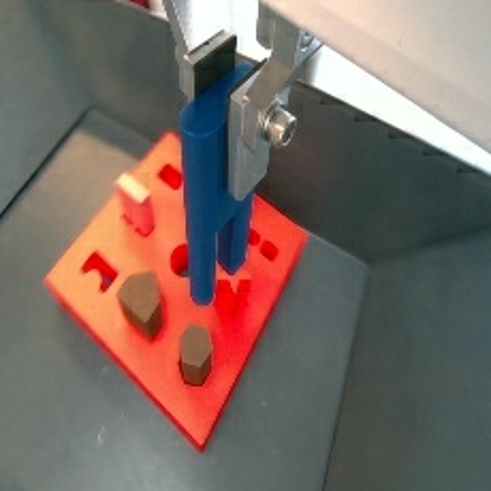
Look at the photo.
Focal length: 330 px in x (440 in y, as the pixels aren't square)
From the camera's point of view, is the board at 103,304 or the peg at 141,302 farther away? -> the board
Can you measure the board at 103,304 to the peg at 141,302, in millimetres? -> 75mm
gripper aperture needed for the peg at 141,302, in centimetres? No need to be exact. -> 4cm
